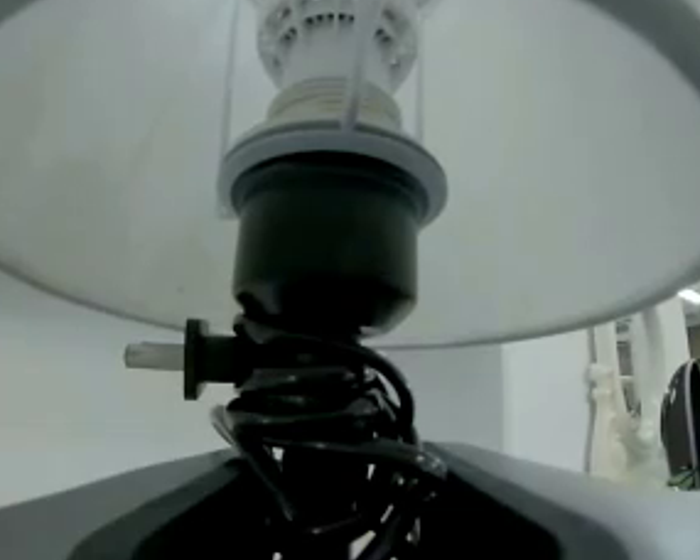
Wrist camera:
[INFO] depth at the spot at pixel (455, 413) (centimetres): 46.4
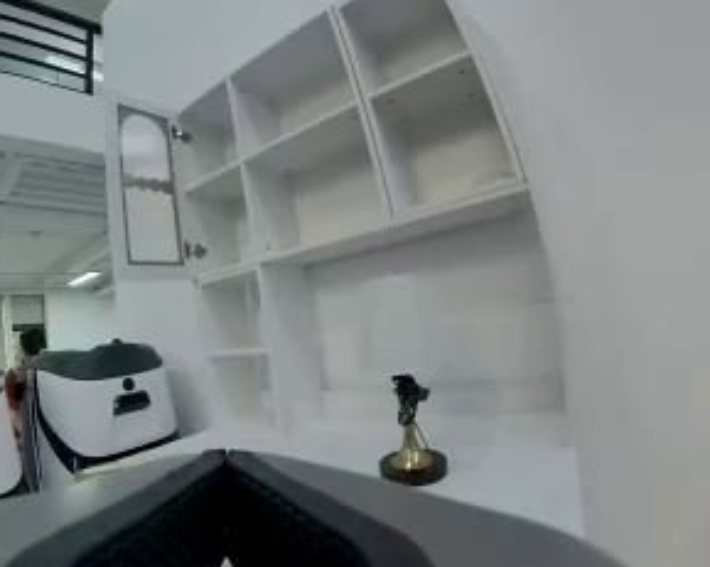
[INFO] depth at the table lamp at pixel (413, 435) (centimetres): 71.6
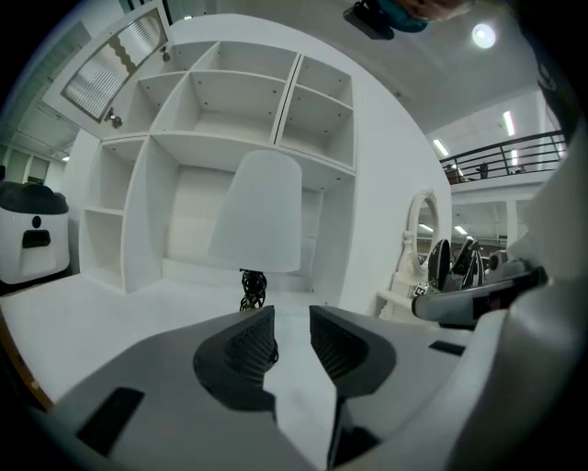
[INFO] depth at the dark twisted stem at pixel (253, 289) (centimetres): 23.4
